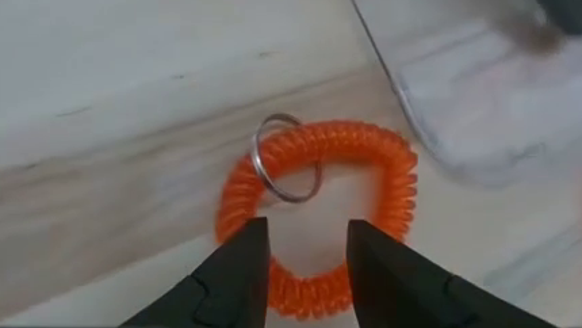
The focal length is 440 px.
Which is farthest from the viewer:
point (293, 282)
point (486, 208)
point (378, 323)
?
point (486, 208)

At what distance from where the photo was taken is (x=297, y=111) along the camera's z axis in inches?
4.57

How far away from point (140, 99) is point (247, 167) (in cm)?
3.1

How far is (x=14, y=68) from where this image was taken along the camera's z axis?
0.101m

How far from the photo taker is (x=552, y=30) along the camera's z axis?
0.143 metres

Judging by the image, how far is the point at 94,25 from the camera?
107 millimetres

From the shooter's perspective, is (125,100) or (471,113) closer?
(125,100)

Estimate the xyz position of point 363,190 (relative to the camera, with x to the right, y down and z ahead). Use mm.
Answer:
(19, 7, 117)

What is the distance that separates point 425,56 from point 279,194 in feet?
0.198

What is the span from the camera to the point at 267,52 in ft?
0.385

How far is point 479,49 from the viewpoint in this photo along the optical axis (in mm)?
134

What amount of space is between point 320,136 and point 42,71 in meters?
0.069

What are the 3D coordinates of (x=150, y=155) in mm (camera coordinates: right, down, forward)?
(-34, -2, 105)

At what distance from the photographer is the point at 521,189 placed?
0.424 ft

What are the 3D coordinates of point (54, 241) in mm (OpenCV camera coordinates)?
(-54, 18, 96)

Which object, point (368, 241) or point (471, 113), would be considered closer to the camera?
point (368, 241)

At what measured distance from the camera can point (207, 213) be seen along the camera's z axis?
0.106 m

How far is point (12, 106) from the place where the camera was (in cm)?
9.9

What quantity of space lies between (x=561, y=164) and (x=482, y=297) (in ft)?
0.281

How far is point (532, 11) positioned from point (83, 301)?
0.154m

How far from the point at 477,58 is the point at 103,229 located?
11.5 cm

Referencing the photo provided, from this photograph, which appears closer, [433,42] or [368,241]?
[368,241]

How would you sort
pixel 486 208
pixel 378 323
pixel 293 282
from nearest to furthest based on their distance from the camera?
pixel 378 323 → pixel 293 282 → pixel 486 208
